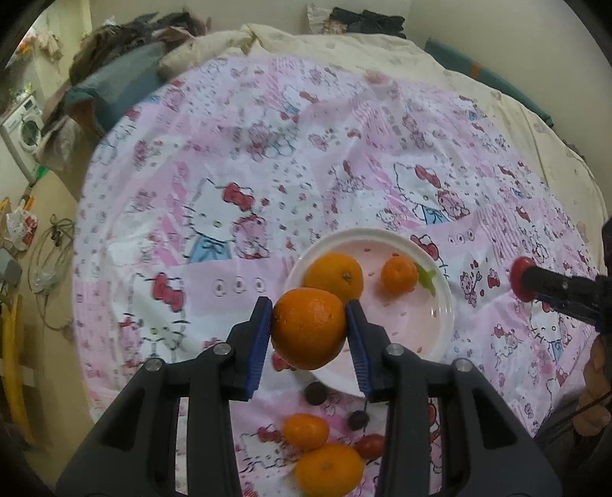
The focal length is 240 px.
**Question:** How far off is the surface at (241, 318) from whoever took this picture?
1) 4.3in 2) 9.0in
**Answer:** 2

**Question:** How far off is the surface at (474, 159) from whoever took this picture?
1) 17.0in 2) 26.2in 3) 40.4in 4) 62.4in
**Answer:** 1

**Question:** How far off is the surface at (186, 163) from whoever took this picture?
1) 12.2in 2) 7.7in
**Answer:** 1

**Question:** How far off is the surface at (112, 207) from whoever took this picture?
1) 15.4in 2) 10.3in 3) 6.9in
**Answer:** 2

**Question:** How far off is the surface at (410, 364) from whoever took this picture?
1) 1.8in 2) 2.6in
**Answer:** 2

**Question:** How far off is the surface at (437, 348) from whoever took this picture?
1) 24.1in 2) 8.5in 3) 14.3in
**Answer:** 2

